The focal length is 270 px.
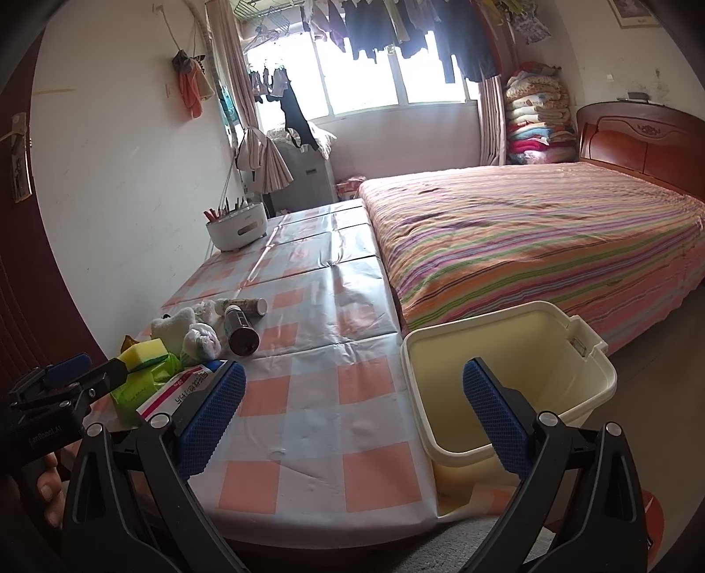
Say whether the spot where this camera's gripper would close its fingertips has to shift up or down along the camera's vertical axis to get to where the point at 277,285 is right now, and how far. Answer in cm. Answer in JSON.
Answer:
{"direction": "up", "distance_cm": 4.4}

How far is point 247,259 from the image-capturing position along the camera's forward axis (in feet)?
2.397

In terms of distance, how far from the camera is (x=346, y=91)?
7.427 feet

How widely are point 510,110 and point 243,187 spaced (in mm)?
2658

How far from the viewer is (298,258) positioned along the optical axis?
0.635m

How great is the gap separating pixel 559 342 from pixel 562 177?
4.260 ft

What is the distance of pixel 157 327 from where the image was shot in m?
0.357

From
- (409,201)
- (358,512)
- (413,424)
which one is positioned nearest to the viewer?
(358,512)

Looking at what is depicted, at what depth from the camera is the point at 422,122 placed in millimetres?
2409

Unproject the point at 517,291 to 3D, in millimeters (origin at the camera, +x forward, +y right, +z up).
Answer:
(408, 280, -4)

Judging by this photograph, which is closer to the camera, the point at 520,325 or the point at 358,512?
the point at 358,512

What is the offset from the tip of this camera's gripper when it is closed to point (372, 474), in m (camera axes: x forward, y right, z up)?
(0.049, 0.013, -0.110)

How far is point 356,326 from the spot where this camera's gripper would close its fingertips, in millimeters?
230

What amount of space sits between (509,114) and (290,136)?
2204 millimetres

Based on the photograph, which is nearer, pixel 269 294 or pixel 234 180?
pixel 269 294

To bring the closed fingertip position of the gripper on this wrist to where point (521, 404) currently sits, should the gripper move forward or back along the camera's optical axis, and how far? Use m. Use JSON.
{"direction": "back", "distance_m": 0.059}

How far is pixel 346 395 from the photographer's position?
0.260 metres

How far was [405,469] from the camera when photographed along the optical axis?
0.176m

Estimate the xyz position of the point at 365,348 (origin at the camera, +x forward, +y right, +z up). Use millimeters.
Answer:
(316, 13, -70)

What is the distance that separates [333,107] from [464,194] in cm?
219.2

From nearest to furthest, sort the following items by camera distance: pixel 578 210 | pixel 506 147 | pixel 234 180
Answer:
pixel 578 210, pixel 234 180, pixel 506 147

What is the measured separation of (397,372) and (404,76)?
306.3 centimetres

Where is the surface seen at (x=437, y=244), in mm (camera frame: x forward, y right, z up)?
(521, 165, 88)

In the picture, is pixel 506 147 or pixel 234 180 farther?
pixel 506 147

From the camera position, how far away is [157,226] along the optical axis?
0.812 metres

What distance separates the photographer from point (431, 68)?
2.115 m

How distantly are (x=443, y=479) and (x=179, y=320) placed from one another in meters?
0.413
